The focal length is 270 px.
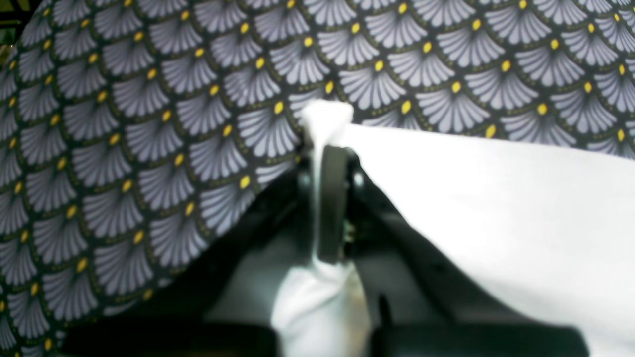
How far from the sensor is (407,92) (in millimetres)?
133

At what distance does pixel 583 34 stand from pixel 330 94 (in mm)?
130

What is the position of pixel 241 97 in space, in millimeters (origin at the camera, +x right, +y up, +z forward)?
(-43, 44, 141)

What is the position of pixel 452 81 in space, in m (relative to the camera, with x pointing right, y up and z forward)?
(0.064, 0.050, 0.133)

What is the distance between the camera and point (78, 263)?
12.8 cm

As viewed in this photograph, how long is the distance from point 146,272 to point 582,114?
0.213 metres

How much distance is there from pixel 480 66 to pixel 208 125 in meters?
0.140

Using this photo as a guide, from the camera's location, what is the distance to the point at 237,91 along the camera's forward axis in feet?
0.466

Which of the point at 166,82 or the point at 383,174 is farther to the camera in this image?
the point at 166,82

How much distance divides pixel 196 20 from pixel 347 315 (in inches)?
6.97

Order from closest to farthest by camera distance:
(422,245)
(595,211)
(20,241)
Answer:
(422,245), (595,211), (20,241)

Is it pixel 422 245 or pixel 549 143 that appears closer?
pixel 422 245

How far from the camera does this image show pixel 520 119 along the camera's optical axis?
0.405ft

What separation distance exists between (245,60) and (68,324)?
6.04 inches

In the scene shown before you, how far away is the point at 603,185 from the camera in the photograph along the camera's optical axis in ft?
0.348

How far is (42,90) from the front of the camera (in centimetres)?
15.6

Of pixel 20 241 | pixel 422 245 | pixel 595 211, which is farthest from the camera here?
pixel 20 241

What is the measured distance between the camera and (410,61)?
0.451 ft

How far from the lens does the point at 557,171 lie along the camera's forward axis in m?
0.109

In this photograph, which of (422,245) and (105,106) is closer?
(422,245)

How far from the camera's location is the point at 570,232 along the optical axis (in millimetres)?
105

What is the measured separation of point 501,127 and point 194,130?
14.9cm

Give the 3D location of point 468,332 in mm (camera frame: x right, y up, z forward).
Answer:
(22, -23, 41)
